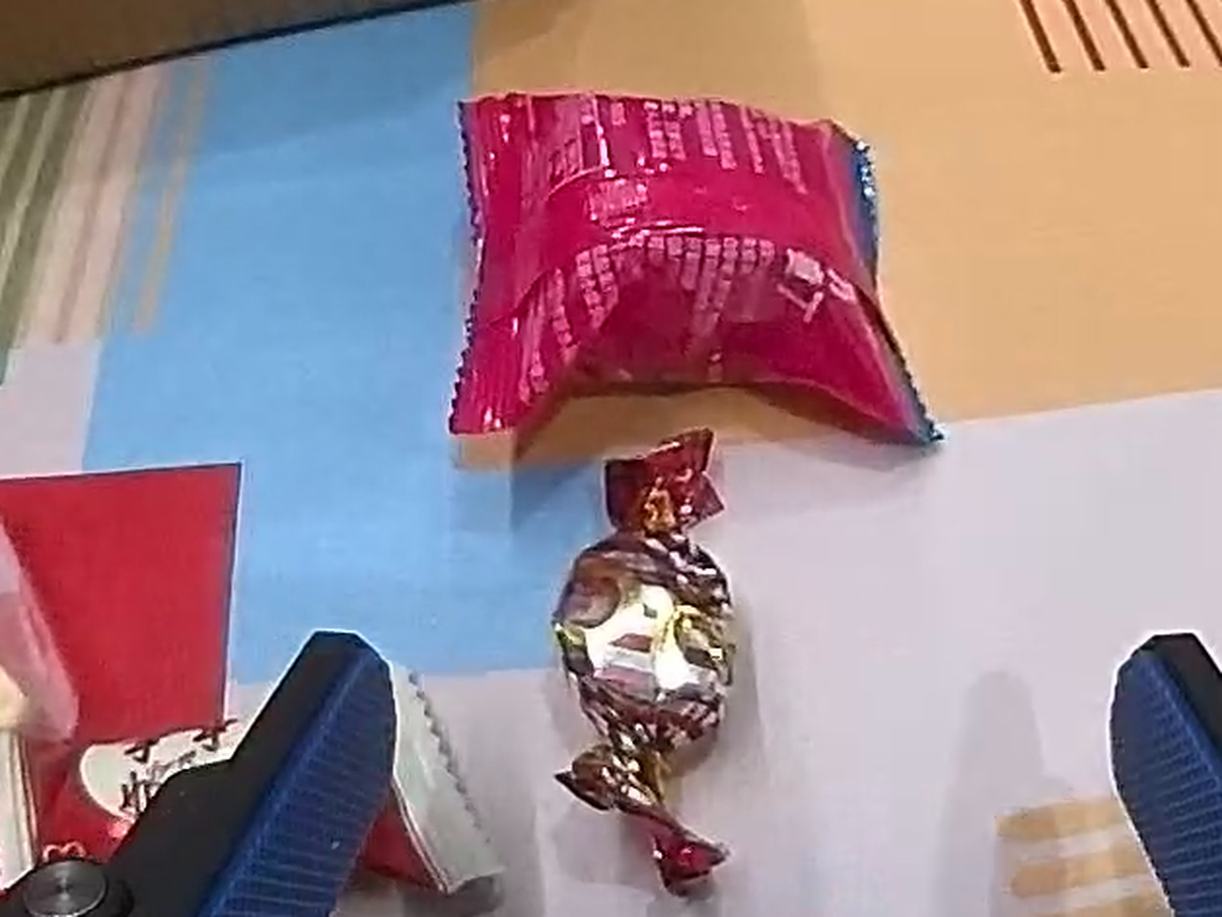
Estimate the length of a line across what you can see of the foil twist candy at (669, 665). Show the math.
Real size: about 2.1 cm
Edges: (563, 671), (734, 662)
Size in the image = sqrt((734 - 563)^2 + (671 - 662)^2) = 171 px
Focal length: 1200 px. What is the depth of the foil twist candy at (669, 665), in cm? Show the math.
Depth = focal length * real size / size in the image = 1200 * 2.1 / 171 = 14.7 cm
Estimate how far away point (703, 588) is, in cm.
14.6
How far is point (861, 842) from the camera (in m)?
0.142
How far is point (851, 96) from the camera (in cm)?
21.6
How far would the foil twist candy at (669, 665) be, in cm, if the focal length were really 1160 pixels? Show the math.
Depth = focal length * real size / size in the image = 1160 * 2.1 / 171 = 14.2 cm
